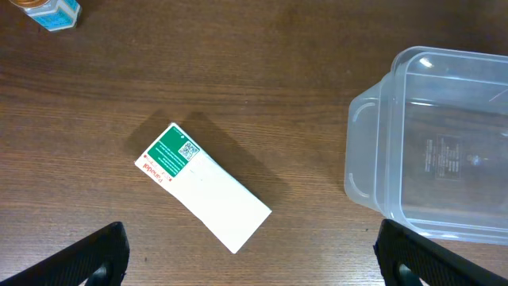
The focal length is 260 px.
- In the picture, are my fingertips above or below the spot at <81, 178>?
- Below
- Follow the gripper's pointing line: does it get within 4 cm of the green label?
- No
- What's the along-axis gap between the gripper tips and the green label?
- Approximately 13.2 cm
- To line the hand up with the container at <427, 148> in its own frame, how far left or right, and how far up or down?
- Right 18.8 cm / down 5.5 cm
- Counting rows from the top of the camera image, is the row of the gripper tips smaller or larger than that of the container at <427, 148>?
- Larger
